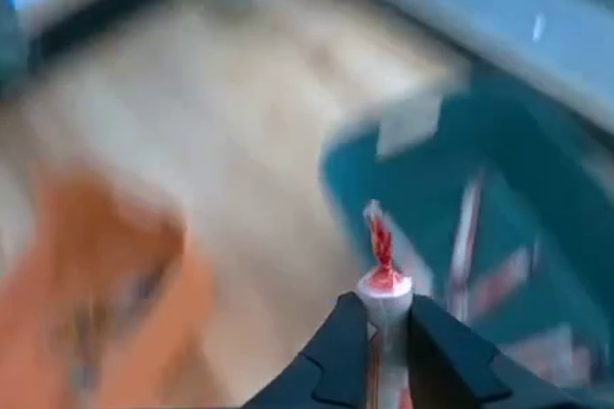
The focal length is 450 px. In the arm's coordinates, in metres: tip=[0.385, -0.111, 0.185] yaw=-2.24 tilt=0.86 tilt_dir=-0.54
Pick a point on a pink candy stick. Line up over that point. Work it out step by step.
Pink candy stick: at (378, 288)
Where the gripper would land: (390, 315)
Gap right in the image ≈ -0.002 m
Gap up in the image ≈ 0.001 m
Image right, in the arm's axes = (cos(yaw), sin(yaw)) = (cos(-2.24), sin(-2.24)) = (-0.620, -0.784)
Image up, in the arm's axes = (-sin(yaw), cos(yaw)) = (0.784, -0.620)
Move = gap right × image right + gap up × image up = -0.002 × (-0.620, -0.784) + 0.001 × (0.784, -0.620) = (0.002, 0.001) m
New position = tip + move = (0.385, -0.111) + (0.002, 0.001) = (0.387, -0.110) m
Length of the move = √(0.002² + 0.001²) = 0.002 m
Lined up before the move (within 0.02 m)? 0.002 < 0.02, so yes
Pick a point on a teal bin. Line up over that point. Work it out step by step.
Teal bin: at (525, 252)
Where the gripper would land: (390, 315)
Gap right in the image ≈ 0.087 m
Gap up in the image ≈ 0.104 m
Image right, in the arm's axes = (cos(yaw), sin(yaw)) = (cos(-2.24), sin(-2.24)) = (-0.620, -0.784)
Image up, in the arm's axes = (-sin(yaw), cos(yaw)) = (0.784, -0.620)
Move = gap right × image right + gap up × image up = 0.087 × (-0.620, -0.784) + 0.104 × (0.784, -0.620) = (0.028, -0.133) m
New position = tip + move = (0.385, -0.111) + (0.028, -0.133) = (0.413, -0.244) m
Length of the move = √(0.028² + (-0.133)²) = 0.136 m
Lined up before the move (within 0.02 m)? 0.136 ≥ 0.02, so no
